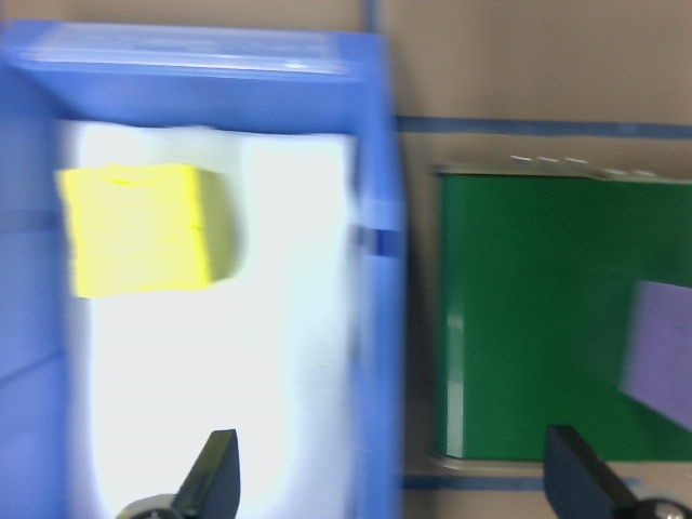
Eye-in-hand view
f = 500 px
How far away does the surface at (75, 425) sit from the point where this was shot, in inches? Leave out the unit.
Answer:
12.1
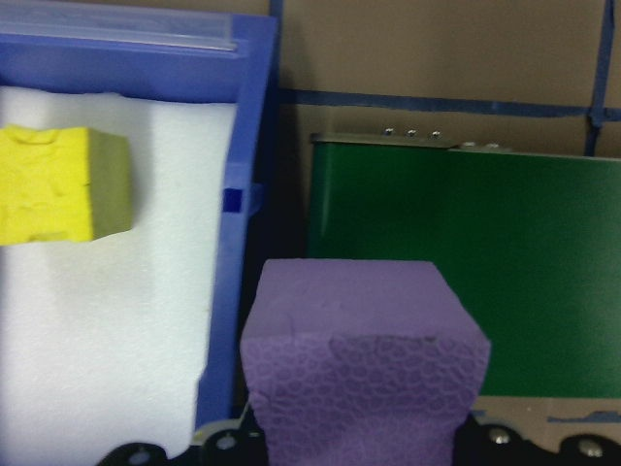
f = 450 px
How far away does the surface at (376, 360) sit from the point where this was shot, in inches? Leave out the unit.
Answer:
4.5
